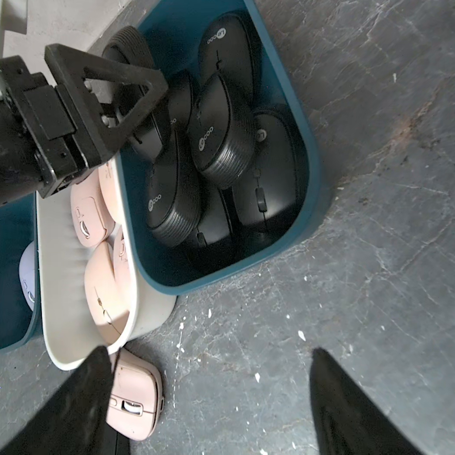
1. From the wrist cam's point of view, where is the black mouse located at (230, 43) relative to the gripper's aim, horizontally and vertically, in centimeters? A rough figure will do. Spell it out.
Right by one centimetre; up by eight centimetres.
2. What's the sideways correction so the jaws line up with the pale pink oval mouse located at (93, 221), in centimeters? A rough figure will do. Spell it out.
Left by fifteen centimetres.
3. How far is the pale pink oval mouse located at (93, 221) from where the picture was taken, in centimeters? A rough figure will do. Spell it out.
Thirty-five centimetres.
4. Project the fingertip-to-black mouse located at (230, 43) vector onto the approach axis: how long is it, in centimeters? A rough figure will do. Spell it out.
Twenty-two centimetres.
